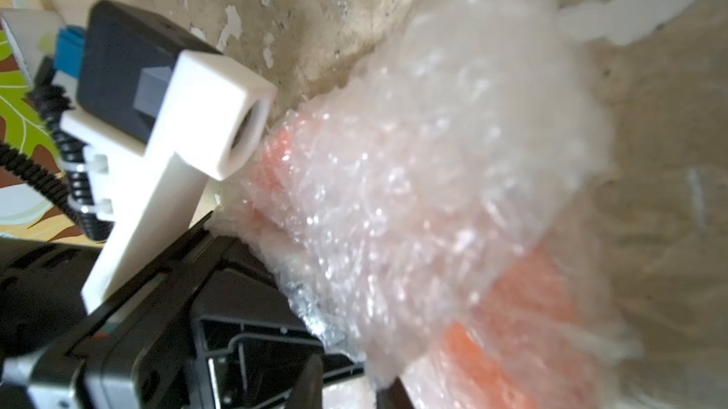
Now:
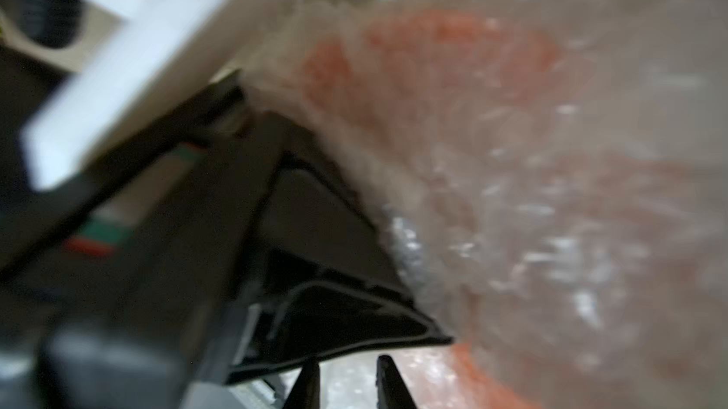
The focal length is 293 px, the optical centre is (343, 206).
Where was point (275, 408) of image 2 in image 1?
out of view
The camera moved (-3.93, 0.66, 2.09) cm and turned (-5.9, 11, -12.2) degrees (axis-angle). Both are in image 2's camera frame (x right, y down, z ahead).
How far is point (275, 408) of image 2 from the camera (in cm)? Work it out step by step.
In image 1: out of view, so can't triangulate
Estimated depth ≈ 22.0 cm
